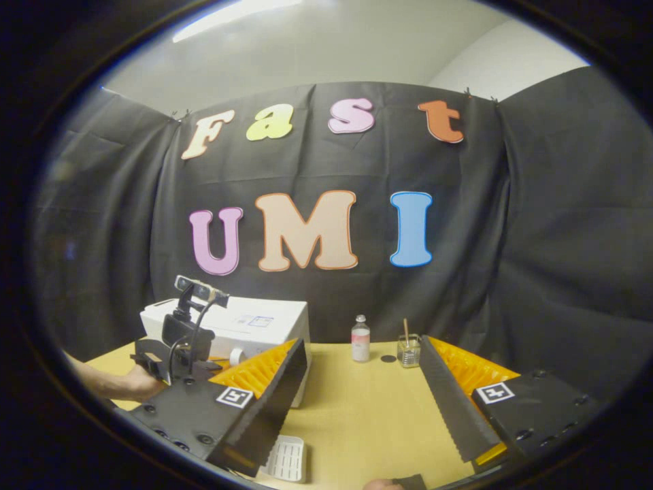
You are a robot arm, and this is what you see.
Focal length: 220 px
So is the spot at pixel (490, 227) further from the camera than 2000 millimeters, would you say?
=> no
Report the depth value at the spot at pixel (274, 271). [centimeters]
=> 81.0 centimeters.
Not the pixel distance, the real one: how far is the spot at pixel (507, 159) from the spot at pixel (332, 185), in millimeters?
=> 750 millimeters
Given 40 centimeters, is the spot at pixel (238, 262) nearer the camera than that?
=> no
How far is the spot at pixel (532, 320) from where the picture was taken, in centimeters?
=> The depth is 44.4 centimeters.
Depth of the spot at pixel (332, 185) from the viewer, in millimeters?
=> Maybe 783 millimeters.
